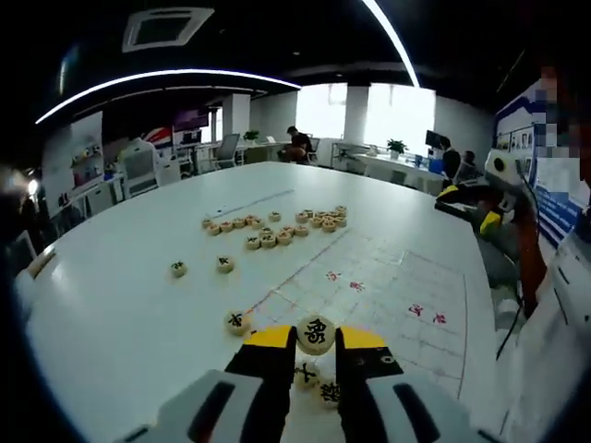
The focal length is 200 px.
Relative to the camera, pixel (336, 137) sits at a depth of 4.68 metres.
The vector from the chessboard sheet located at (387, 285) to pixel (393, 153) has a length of 3.17 metres.
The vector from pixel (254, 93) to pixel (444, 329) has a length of 7.27 metres.
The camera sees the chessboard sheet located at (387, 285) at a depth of 0.25 metres.
